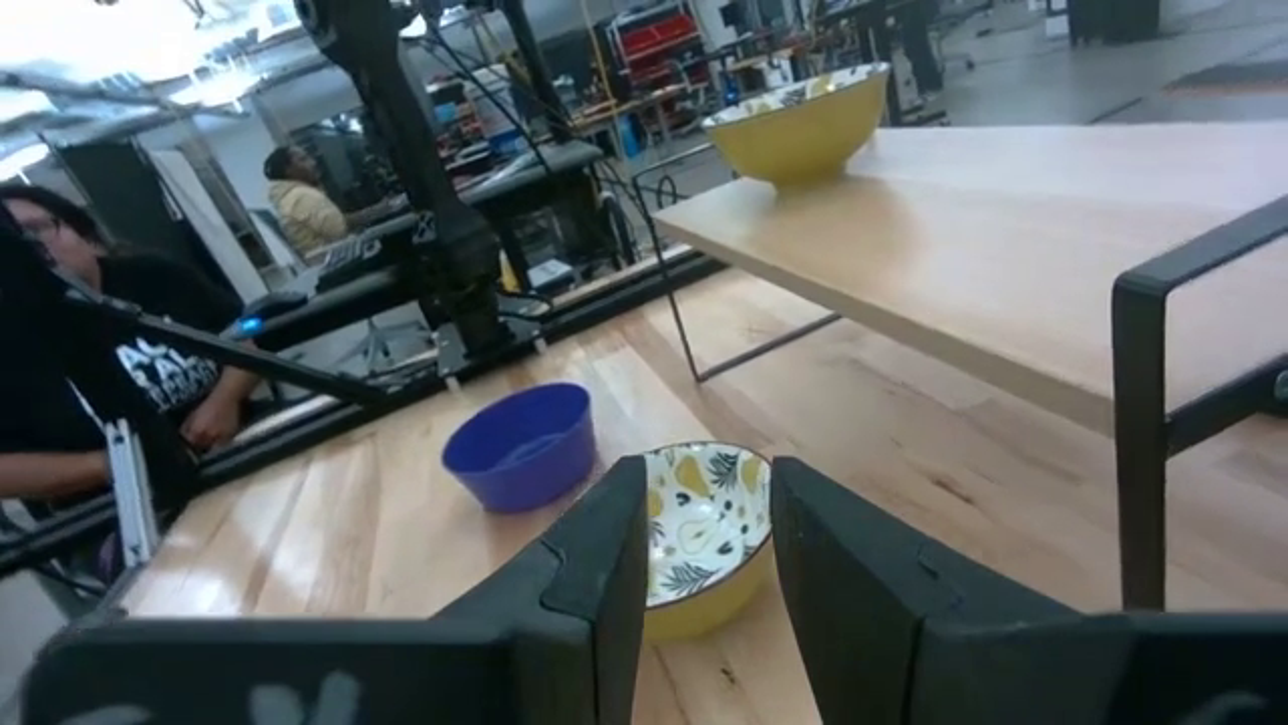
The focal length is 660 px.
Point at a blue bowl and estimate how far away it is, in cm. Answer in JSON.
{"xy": [508, 444], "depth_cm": 53.8}
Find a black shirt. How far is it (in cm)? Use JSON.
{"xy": [47, 421], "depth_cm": 124.0}
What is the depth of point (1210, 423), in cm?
14.6
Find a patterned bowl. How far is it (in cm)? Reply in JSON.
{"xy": [709, 476], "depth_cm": 36.5}
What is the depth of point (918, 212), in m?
0.31
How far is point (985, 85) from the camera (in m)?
4.11
